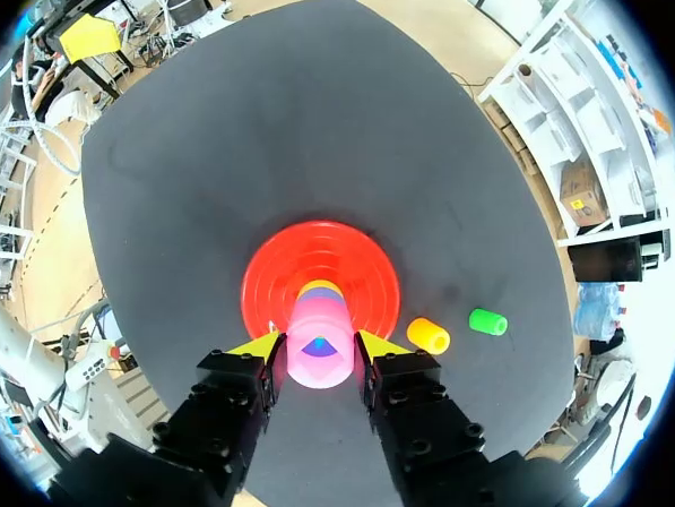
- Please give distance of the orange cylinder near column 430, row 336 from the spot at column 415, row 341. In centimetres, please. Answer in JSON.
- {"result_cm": 3.0}
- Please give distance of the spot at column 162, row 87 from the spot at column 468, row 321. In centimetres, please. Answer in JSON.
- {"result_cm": 60.6}
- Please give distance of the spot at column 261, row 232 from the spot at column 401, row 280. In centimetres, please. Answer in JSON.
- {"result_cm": 16.8}
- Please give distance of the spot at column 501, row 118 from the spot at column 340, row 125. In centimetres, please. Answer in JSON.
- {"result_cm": 145.2}
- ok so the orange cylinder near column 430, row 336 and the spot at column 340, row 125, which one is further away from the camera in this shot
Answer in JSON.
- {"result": "spot at column 340, row 125"}
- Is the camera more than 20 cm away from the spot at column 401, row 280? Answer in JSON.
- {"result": true}
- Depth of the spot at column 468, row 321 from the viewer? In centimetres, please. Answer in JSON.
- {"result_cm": 27.3}
